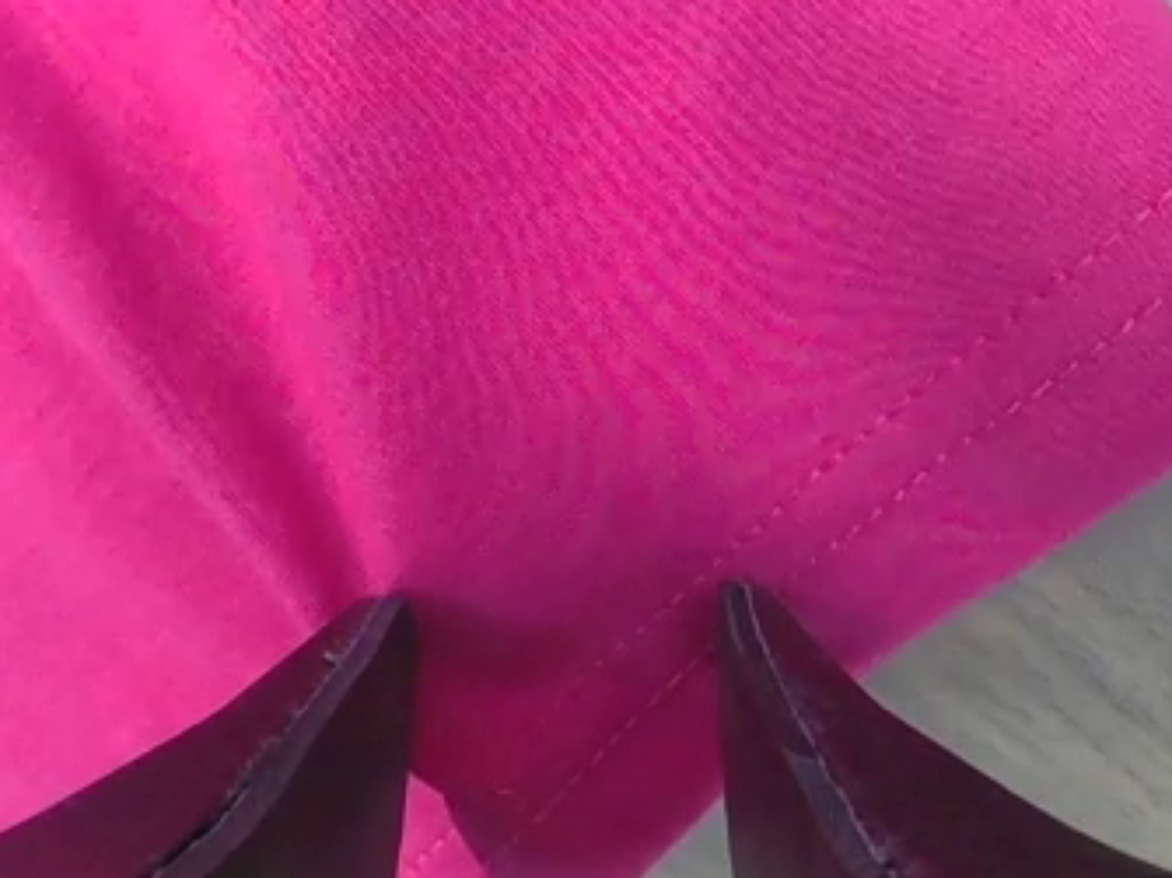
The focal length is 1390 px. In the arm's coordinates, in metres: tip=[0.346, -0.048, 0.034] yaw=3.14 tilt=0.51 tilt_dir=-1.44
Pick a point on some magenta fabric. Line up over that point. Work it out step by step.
Magenta fabric: at (194, 117)
Going straight down, the gripper lands at: (566, 593)
Error right in the image ≈ -0.036 m
Error up in the image ≈ 0.052 m
Image right, in the arm's axes = (cos(yaw), sin(yaw)) = (cos(3.14), sin(3.14)) = (-1.000, 0.002)
Image up, in the arm's axes = (-sin(yaw), cos(yaw)) = (-0.002, -1.000)
Move = error right × image right + error up × image up = -0.036 × (-1.000, 0.002) + 0.052 × (-0.002, -1.000) = (0.036, -0.052) m
New position = tip + move = (0.346, -0.048) + (0.036, -0.052) = (0.382, -0.100) m
Length of the move = √(0.036² + (-0.052)²) = 0.063 m
Lined up already (within 0.02 m)? 0.063 ≥ 0.02, so no
